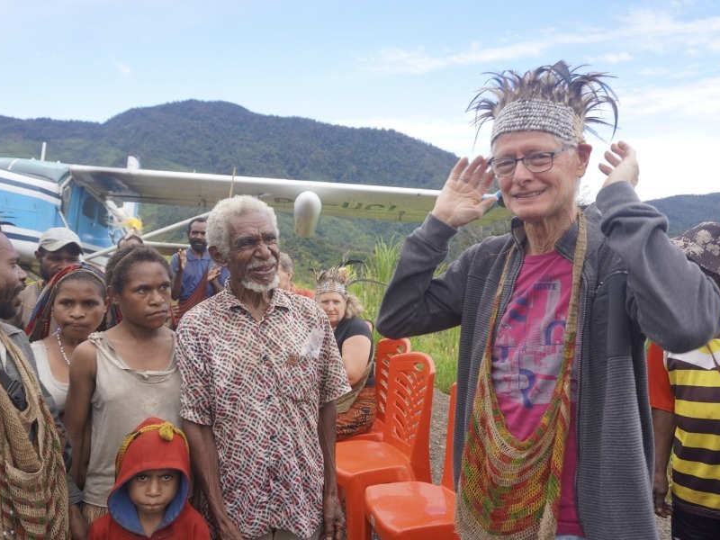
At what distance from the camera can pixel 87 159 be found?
64.0 metres

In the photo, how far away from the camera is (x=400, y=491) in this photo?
280 cm

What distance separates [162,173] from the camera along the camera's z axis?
12749 millimetres

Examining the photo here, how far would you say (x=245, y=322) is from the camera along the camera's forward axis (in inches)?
77.4

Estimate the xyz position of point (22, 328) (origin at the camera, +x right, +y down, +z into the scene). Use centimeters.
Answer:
(-218, 38, 374)

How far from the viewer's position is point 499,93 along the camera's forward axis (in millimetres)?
1650

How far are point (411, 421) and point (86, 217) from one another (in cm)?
1185

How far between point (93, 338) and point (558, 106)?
1.71 meters

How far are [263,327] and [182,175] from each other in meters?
11.8

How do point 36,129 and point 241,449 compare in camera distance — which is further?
point 36,129

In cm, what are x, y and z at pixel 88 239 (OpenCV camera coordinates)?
(-603, -67, 1284)

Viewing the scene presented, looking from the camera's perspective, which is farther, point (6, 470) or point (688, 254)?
point (688, 254)

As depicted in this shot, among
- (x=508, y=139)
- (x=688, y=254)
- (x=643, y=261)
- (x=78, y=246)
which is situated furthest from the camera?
(x=78, y=246)

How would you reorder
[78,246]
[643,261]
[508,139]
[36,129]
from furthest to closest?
[36,129] → [78,246] → [508,139] → [643,261]

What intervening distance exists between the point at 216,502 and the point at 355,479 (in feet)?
4.35

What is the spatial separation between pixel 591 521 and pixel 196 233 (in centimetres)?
533

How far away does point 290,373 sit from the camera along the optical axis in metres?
1.94

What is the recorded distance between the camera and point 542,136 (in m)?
1.51

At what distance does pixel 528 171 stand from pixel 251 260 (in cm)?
99

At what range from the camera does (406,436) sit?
3305 mm

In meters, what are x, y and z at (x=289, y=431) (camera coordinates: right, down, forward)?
(-0.23, 0.53, 1.91)

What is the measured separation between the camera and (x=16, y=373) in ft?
6.11

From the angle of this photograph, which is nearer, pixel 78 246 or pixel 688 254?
pixel 688 254
